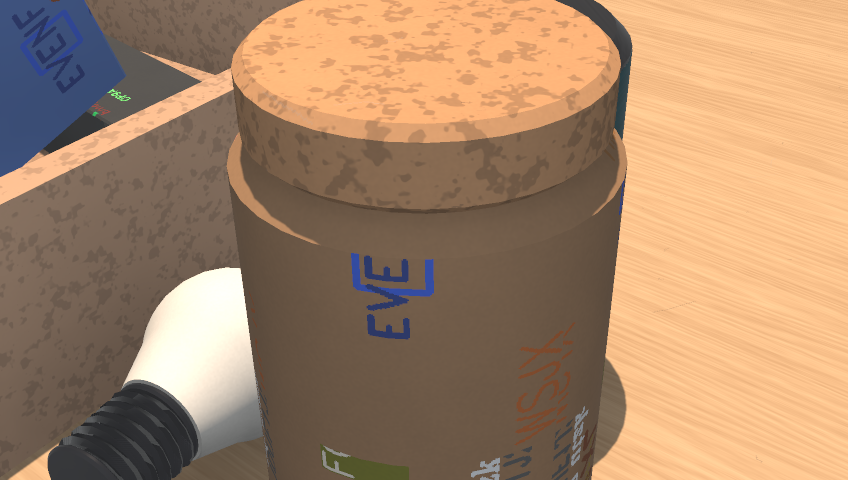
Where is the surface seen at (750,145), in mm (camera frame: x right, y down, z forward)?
(137, -40, 421)

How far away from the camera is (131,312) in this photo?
11.42 inches

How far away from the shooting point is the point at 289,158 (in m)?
0.15

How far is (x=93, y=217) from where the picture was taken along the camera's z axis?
0.27m

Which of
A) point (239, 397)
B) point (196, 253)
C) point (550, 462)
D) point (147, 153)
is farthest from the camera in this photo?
point (196, 253)

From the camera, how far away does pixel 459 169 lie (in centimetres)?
14.4

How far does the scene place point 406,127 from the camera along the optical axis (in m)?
0.14

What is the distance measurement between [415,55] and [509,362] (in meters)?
0.05

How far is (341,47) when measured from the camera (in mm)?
166

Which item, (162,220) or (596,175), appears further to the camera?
(162,220)

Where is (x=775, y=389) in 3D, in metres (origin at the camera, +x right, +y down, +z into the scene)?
(0.103, 0.044, 0.295)

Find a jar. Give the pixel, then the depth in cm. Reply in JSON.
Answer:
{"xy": [427, 236], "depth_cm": 15.0}

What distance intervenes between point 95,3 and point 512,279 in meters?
0.42

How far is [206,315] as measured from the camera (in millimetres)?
254

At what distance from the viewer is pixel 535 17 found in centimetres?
17.6

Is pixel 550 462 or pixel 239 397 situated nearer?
pixel 550 462

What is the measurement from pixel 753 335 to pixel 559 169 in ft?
0.62

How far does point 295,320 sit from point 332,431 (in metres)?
0.02
